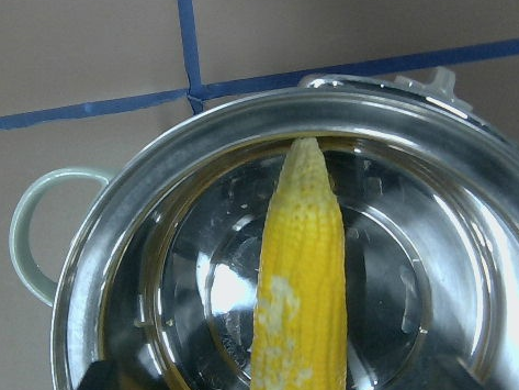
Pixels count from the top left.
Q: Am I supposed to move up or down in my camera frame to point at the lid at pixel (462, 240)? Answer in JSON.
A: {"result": "up"}
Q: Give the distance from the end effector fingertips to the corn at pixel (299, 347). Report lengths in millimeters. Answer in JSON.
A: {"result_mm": 84}
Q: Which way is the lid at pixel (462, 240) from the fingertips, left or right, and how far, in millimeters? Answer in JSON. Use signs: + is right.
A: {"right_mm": 109}
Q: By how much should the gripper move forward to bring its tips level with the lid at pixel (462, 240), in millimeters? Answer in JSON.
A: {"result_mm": 108}
